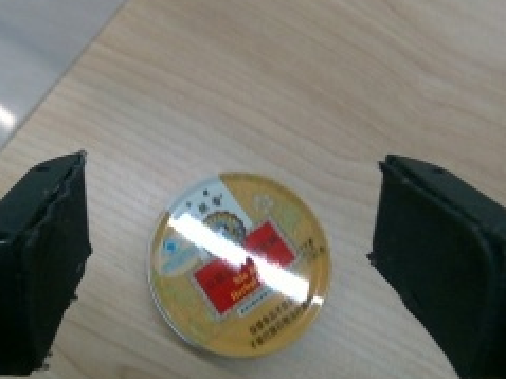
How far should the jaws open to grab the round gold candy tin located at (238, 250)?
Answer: about 6.8 cm
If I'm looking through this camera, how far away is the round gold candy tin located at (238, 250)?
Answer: about 17.6 cm
